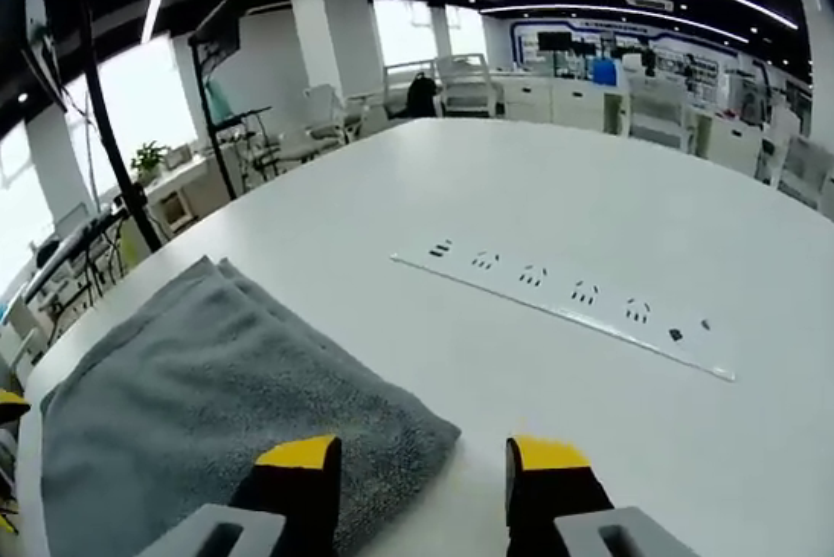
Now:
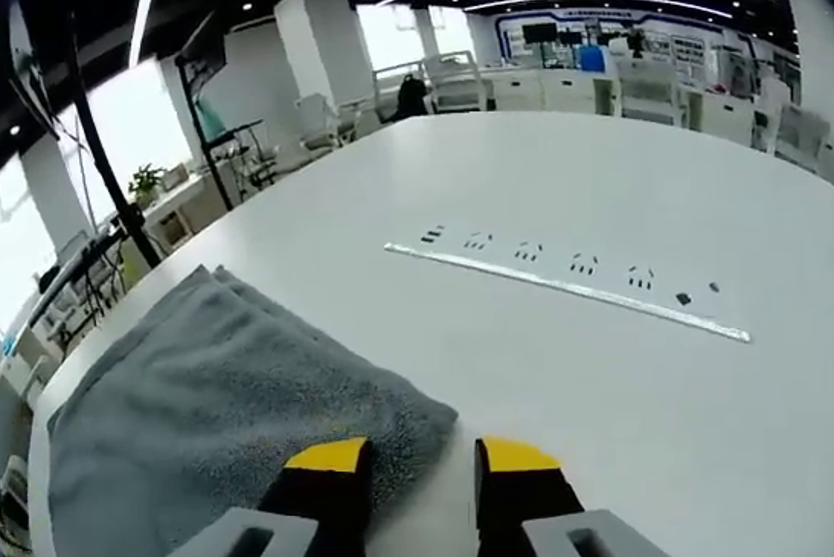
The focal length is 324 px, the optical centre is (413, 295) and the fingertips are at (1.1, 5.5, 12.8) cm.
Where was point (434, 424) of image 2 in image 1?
[440, 441]
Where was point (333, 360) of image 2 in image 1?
[342, 371]
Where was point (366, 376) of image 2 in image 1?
[376, 390]
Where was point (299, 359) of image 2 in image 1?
[308, 367]
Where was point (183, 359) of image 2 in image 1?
[187, 356]
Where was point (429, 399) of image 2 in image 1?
[436, 416]
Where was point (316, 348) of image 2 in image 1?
[324, 357]
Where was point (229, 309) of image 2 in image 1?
[235, 307]
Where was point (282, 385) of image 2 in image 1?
[291, 392]
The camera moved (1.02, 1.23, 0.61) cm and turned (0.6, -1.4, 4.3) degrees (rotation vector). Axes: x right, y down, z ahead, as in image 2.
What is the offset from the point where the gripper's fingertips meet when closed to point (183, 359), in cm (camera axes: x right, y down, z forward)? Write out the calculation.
In image 1: (187, 356)
Lens distortion: too large to triangulate
Depth by eye ≈ 21.0 cm
Right of the camera ≈ -18.6 cm
Down from the camera ≈ 5.2 cm
From the fingertips = (right, down, depth) − fingertips = (-18.6, 5.2, 21.0) − (1.1, 5.5, 12.8) = (-19.7, -0.3, 8.2) cm
Would the fingertips close on that exact spot? no
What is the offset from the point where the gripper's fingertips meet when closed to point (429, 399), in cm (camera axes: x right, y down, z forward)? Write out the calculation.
In image 1: (436, 416)
Lens distortion: too large to triangulate
Depth by eye ≈ 14.8 cm
Right of the camera ≈ 0.8 cm
Down from the camera ≈ 4.9 cm
From the fingertips = (right, down, depth) − fingertips = (0.8, 4.9, 14.8) − (1.1, 5.5, 12.8) = (-0.3, -0.6, 2.0) cm
Would the fingertips close on that exact spot? no
